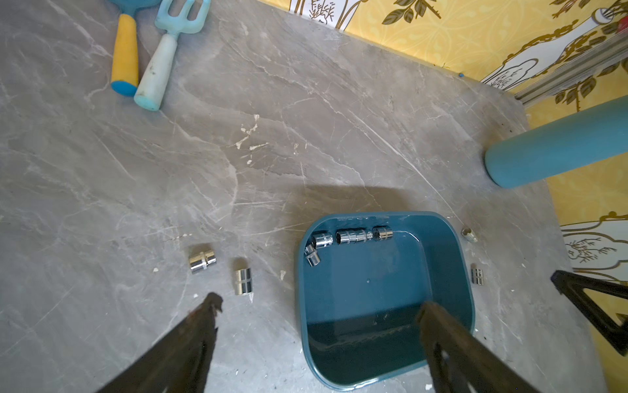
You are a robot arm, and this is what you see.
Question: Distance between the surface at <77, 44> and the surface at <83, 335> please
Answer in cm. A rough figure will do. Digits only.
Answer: 31

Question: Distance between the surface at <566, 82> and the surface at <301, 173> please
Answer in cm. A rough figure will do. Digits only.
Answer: 77

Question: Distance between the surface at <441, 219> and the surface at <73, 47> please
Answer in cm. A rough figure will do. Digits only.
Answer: 51

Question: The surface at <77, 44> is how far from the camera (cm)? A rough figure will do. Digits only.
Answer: 27

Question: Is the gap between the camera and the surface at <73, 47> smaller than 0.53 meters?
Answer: yes

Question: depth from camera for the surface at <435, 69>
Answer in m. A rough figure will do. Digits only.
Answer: 0.53

